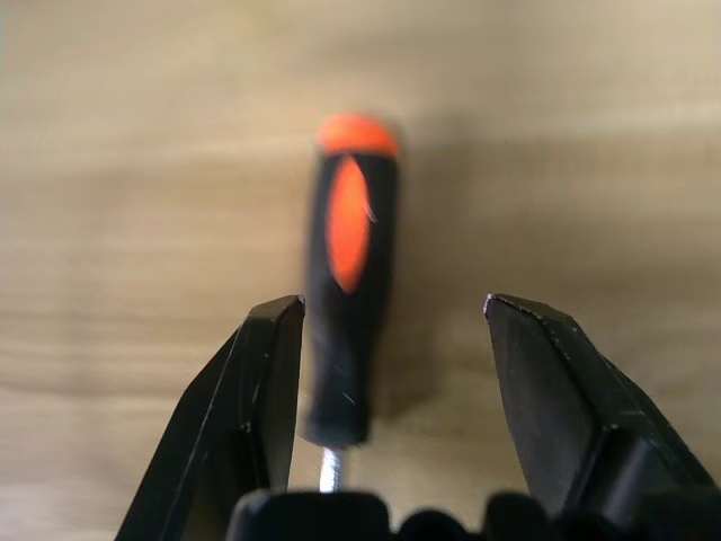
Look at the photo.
Pixel x=386, y=185 lies at roughly 14 cm from the camera.
Relative to the camera, the slim screwdriver at x=348, y=282 sits at a depth of 13 cm.
The direct distance between pixel x=194, y=444 and the slim screwdriver at x=348, y=282 works out to 7 cm.
The distance separating pixel x=386, y=185 and pixel x=365, y=434 is roughly 7 cm.
Measured point to point, pixel x=283, y=333 and pixel x=210, y=397 are 2 cm apart.
Looking at pixel x=283, y=333 and pixel x=365, y=434, what sits nearer the lens is pixel x=283, y=333.
Pixel x=264, y=453 has a depth from the camera of 7 cm.
Pixel x=261, y=452 has a depth from the camera of 7 cm.
